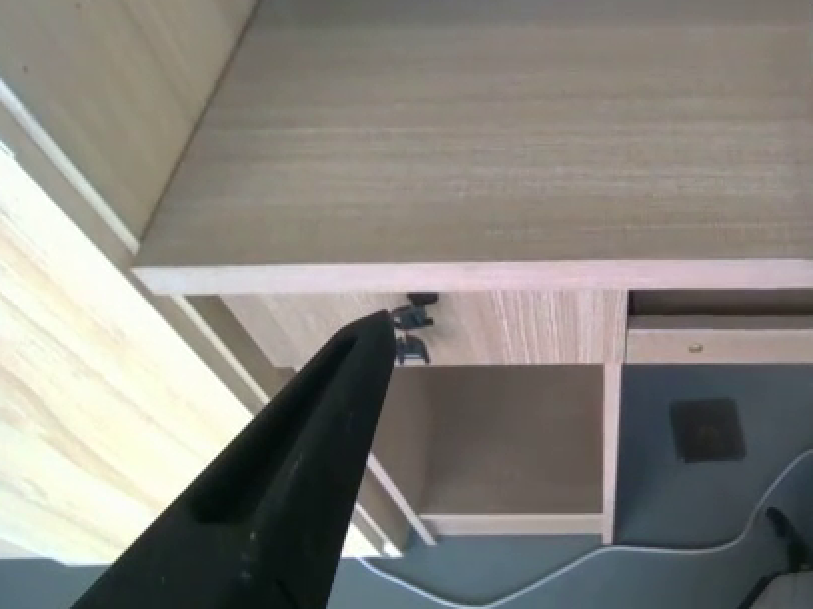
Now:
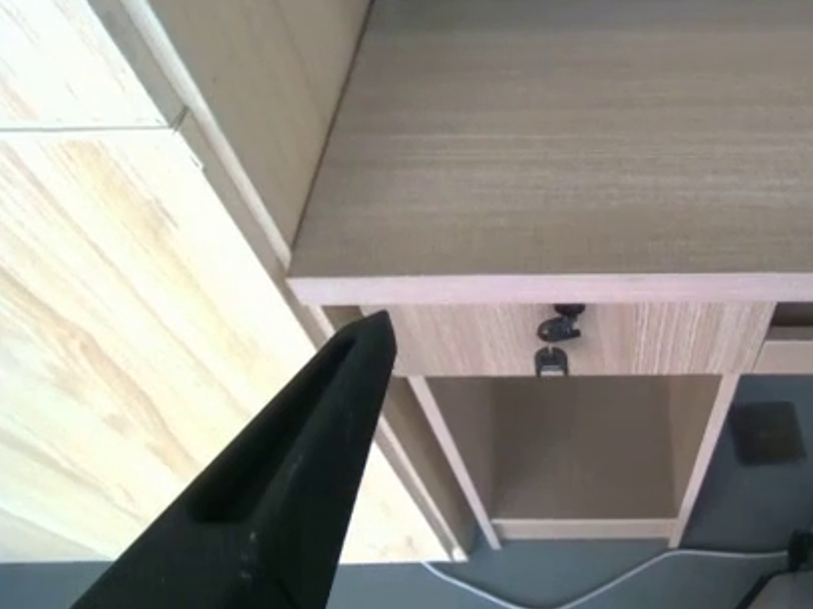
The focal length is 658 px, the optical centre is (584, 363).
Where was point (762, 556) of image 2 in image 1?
[703, 551]
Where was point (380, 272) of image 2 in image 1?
[226, 261]
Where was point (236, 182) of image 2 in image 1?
[65, 172]
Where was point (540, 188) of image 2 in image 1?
[392, 179]
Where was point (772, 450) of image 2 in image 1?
[711, 446]
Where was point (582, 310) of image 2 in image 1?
[435, 298]
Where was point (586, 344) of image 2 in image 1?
[452, 333]
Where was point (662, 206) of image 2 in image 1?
[508, 196]
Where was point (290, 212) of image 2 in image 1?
[138, 203]
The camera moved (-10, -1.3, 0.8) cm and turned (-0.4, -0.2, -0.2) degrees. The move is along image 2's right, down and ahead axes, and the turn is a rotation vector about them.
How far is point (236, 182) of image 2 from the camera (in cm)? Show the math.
Match in image 1: (65, 172)
Lens distortion: too large to triangulate
Depth ~ 36.0 cm
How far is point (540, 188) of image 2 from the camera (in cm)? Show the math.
Match in image 1: (392, 179)
Lens distortion: small
With the camera's turn undone = (392, 179) rotated by (0.4, 0.2, 0.2) degrees = (395, 174)
Shift in x = 395 - 540 = -145 px
Pixels from centre = 395 - 584 = -189 px
Depth = (focal length * move right - pixels from centre * move ahead) / shift = (658 * (-10) - (-189) * 0.8) / (-145) = (-6580 - (-151.2)) / (-145) = -6428.8 / (-145) = 44.3 cm
